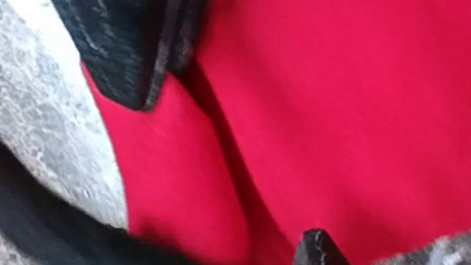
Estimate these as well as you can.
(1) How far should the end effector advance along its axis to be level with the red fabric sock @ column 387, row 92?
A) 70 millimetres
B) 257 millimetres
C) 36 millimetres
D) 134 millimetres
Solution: C
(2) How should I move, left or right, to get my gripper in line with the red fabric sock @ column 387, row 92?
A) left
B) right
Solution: B
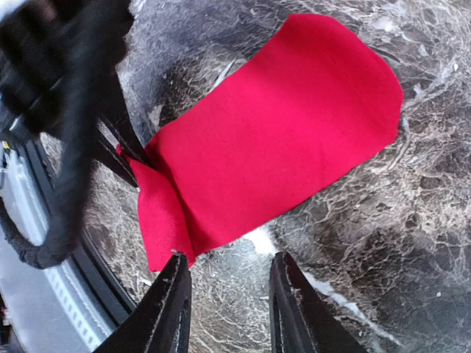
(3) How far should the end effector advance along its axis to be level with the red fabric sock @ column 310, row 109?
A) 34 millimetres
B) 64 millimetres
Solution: B
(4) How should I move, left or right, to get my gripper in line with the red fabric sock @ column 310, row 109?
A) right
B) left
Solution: A
